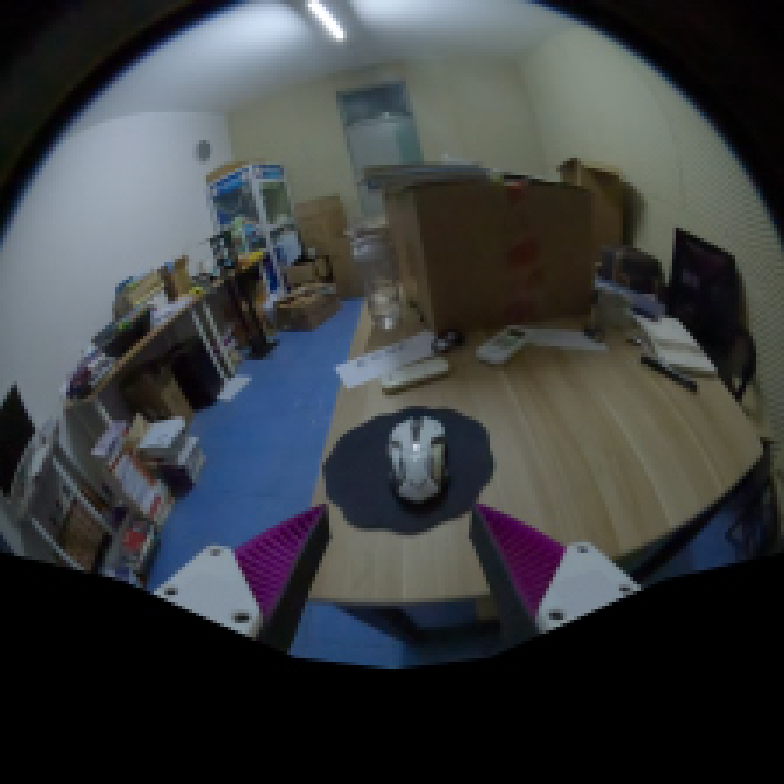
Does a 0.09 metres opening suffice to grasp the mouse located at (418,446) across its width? yes
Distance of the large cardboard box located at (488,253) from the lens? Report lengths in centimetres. 52.8 centimetres
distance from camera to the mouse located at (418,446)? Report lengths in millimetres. 353 millimetres
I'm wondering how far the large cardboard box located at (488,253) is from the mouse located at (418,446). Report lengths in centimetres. 40.3 centimetres
